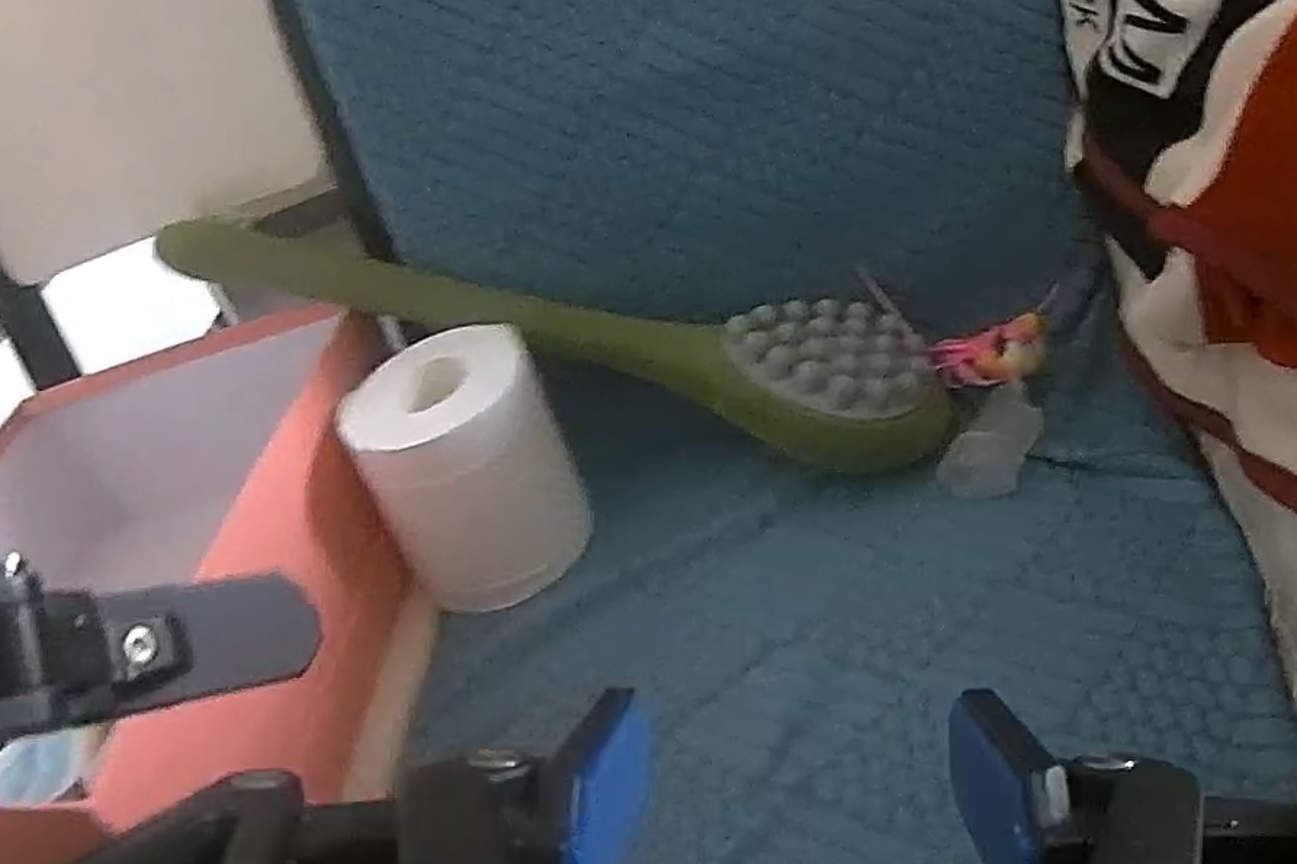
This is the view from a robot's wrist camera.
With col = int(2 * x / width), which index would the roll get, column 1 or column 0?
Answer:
column 0
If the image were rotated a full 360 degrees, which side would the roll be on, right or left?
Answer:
left
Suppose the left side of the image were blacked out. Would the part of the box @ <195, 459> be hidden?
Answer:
yes
